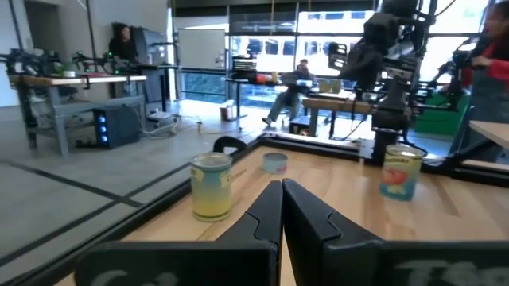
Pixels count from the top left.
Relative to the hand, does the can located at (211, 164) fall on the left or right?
Left

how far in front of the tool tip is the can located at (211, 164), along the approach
278 mm

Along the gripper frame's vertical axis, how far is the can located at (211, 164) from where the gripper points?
Down by 112 mm

